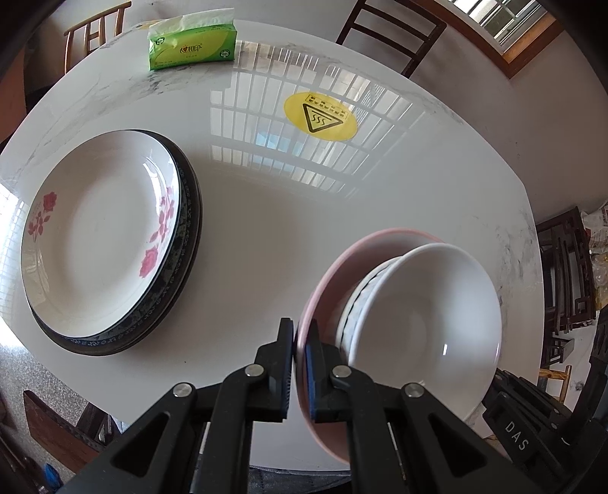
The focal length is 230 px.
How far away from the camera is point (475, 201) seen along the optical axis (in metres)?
0.31

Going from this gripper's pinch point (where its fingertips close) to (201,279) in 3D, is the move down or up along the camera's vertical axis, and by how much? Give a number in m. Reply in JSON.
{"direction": "up", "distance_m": 0.022}

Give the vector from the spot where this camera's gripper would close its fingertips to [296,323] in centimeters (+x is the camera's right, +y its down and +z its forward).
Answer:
(-0.3, 1.5, 5.2)

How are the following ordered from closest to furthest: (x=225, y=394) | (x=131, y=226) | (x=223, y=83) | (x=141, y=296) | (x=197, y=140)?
(x=225, y=394) < (x=141, y=296) < (x=131, y=226) < (x=197, y=140) < (x=223, y=83)

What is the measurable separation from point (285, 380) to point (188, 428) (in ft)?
0.13

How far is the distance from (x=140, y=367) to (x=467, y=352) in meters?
0.25

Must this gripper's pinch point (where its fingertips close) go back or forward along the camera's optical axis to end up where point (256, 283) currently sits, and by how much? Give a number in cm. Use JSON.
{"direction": "forward", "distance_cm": 5.2}

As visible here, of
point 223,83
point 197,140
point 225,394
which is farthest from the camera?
point 223,83

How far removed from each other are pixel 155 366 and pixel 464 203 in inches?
17.39

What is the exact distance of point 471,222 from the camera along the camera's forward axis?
288 mm

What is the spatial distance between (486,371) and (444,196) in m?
0.26

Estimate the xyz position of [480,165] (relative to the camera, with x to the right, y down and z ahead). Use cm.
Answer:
(40.0, -21.6, 36.6)

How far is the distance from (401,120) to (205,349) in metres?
0.41

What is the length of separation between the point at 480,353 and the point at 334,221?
0.17 m

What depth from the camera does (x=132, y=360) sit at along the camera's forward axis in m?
0.14

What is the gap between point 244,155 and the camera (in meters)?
0.21

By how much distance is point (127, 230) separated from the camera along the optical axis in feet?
0.48

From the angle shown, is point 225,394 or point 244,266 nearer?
point 225,394

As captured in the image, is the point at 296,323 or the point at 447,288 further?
the point at 296,323

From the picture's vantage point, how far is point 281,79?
257 mm

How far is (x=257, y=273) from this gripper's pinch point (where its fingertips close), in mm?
70

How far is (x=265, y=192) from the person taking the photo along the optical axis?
0.20m

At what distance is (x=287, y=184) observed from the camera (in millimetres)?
213

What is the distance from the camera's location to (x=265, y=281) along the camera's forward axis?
0.608ft

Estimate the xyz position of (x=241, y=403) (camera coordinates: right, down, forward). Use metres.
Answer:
(-0.018, 0.043, 0.060)

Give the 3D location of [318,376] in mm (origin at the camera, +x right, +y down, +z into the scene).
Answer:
(7, 41, 77)

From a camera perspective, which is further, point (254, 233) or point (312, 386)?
point (254, 233)
